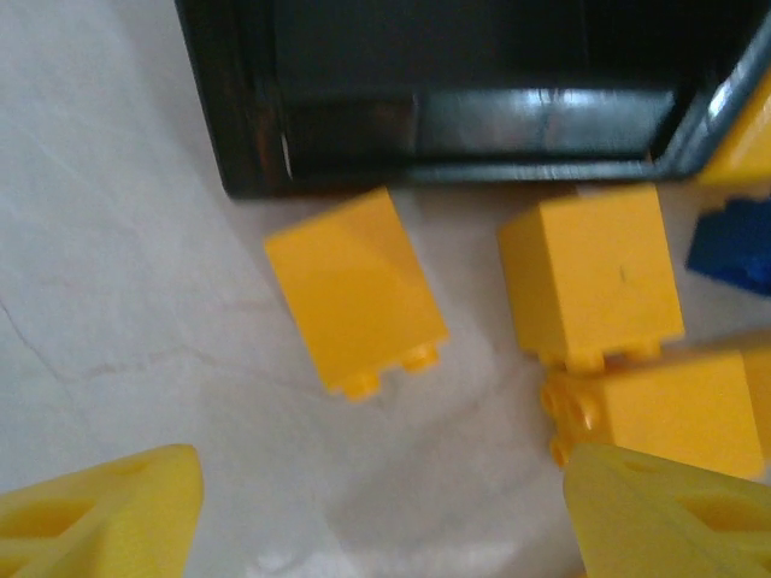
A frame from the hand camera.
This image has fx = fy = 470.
(1) Is a rightward sweep from the image centre the one that risks meeting the small yellow lego at (681, 410)?
A) no B) yes
Solution: B
(2) If the small yellow lego at (681, 410) were knocked straight sideways toward the closer of the photo's left and right edges, which edge would it head for, right or left?
A) right B) left
Solution: A
